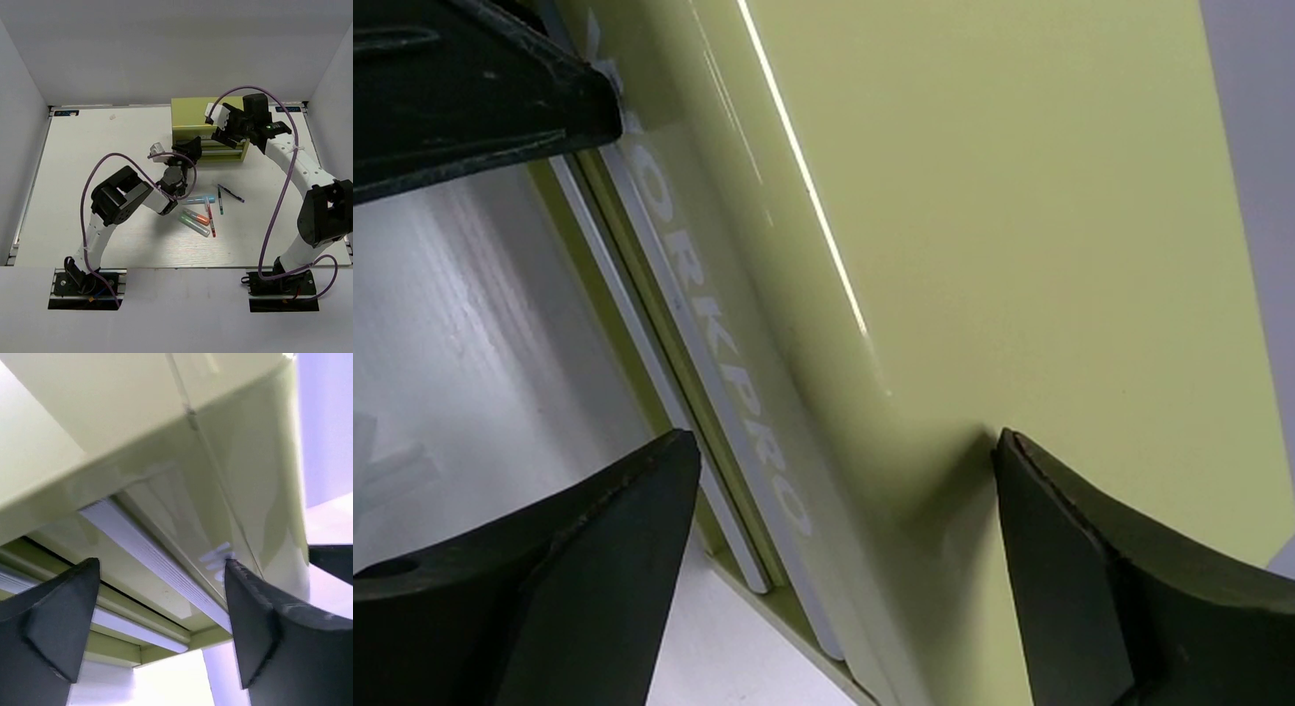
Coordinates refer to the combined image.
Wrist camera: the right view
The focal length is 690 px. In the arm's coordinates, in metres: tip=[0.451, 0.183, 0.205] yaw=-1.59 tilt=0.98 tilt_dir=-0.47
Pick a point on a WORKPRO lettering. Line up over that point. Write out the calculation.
WORKPRO lettering: pixel (724, 361)
Spot straight below the gripper: (844, 447)
Gap right in the image ≈ -0.015 m
Gap up in the image ≈ 0.018 m
Image right, in the arm's axes = (cos(yaw), sin(yaw)) = (cos(-1.59), sin(-1.59)) = (-0.019, -1.000)
Image up, in the arm's axes = (-sin(yaw), cos(yaw)) = (1.000, -0.019)
Move = gap right × image right + gap up × image up = -0.015 × (-0.019, -1.000) + 0.018 × (1.000, -0.019) = (0.018, 0.015) m
New position = tip + move = (0.451, 0.183) + (0.018, 0.015) = (0.469, 0.198) m
Distance to move = √(0.018² + 0.015²) = 0.023 m
Lined up already (within 0.02 m)? 0.023 ≥ 0.02, so no
